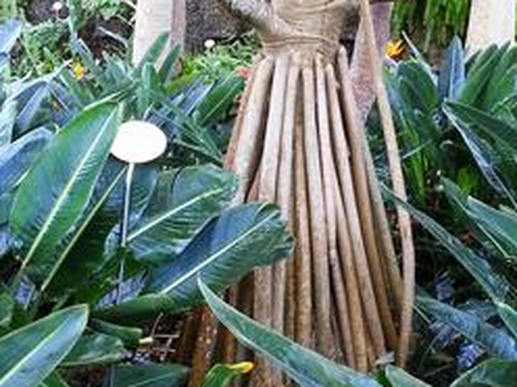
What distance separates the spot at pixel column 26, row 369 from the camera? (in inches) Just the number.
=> 76.6
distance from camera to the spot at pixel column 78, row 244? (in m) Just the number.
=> 2.414
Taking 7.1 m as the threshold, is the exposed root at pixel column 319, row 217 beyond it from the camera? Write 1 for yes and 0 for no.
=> 0
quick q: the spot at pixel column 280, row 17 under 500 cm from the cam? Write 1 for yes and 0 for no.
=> 1
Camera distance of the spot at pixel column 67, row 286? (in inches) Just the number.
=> 95.3
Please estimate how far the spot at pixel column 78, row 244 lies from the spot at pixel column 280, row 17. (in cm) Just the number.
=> 93.4
